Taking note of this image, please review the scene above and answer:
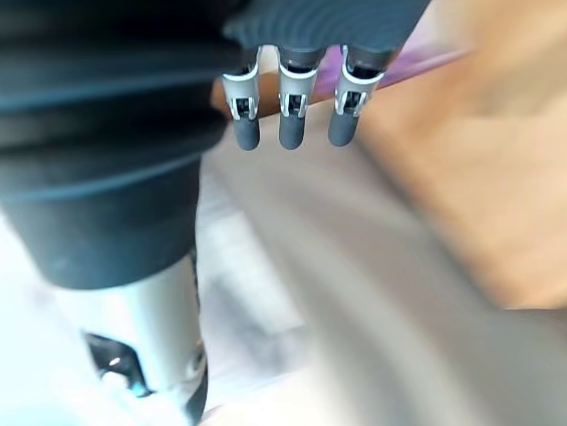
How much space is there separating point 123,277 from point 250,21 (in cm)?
5.8

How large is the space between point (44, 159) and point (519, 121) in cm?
26.3

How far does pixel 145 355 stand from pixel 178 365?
0.036ft

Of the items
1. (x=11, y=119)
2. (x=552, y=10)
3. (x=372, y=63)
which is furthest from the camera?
(x=552, y=10)

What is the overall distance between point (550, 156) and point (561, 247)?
0.219ft

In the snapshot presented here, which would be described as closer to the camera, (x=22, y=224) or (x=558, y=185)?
(x=22, y=224)

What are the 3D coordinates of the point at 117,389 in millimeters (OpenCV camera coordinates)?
(-40, 43, 71)

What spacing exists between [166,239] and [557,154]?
249 millimetres

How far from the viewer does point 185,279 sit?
71 millimetres

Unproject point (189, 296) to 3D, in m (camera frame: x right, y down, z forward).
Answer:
(-0.024, 0.021, 0.076)

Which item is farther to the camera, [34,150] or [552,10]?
[552,10]

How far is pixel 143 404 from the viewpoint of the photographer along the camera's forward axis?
7.8 cm

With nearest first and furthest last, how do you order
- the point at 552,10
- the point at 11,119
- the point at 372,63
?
the point at 11,119 → the point at 372,63 → the point at 552,10

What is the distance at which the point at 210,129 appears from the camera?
2.29 inches

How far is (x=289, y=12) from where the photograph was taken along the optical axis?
6.1 centimetres

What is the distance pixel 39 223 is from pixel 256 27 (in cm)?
5.6

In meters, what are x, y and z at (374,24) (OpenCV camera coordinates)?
(0.021, -0.044, 0.072)

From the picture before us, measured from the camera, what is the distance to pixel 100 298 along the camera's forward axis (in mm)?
62

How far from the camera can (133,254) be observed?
59mm

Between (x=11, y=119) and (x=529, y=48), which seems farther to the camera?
(x=529, y=48)

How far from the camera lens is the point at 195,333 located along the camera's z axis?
0.081 metres

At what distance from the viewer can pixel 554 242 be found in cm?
22.4

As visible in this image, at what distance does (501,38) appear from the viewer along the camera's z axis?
0.666 feet
